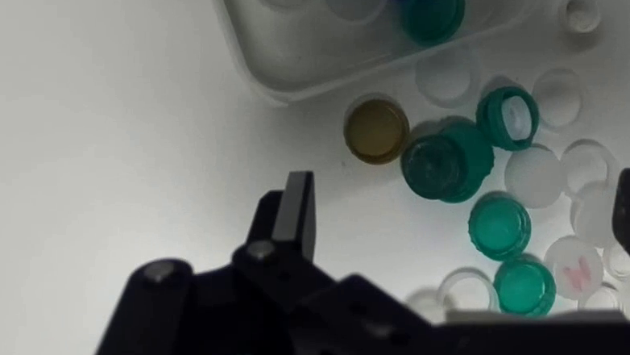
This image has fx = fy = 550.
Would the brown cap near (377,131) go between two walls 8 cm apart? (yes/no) Yes
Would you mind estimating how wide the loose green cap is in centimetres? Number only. 4.3
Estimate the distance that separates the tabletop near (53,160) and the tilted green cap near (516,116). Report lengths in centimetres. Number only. 27.2
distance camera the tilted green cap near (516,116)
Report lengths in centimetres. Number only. 34.5
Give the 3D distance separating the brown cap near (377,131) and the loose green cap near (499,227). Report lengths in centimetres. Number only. 10.1
